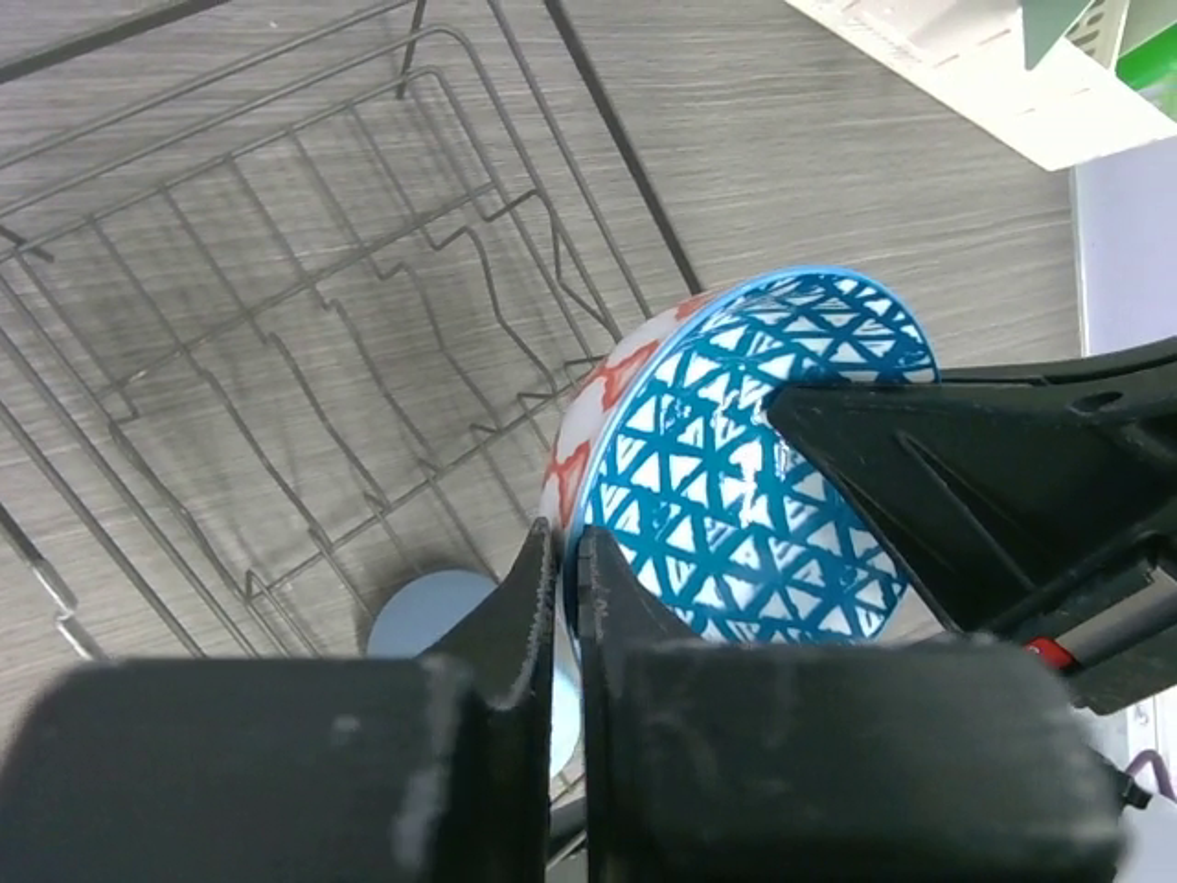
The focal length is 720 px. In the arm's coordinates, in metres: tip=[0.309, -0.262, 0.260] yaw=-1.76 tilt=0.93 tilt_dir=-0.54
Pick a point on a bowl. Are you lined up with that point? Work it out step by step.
Bowl: pixel (736, 460)
Where the gripper would land if lowered straight down: (380, 468)
Error right in the image ≈ 0.068 m
Error up in the image ≈ 0.012 m
Image right, in the arm's axes = (cos(yaw), sin(yaw)) = (cos(-1.76), sin(-1.76)) = (-0.188, -0.982)
Image up, in the arm's axes = (-sin(yaw), cos(yaw)) = (0.982, -0.188)
Move = error right × image right + error up × image up = 0.068 × (-0.188, -0.982) + 0.012 × (0.982, -0.188) = (-0.001, -0.069) m
Goal = tip + move = (0.309, -0.262) + (-0.001, -0.069) = (0.308, -0.331) m
Distance to move = √((-0.001)² + (-0.069)²) = 0.069 m
Lined up (within 0.02 m)? 0.069 ≥ 0.02, so no
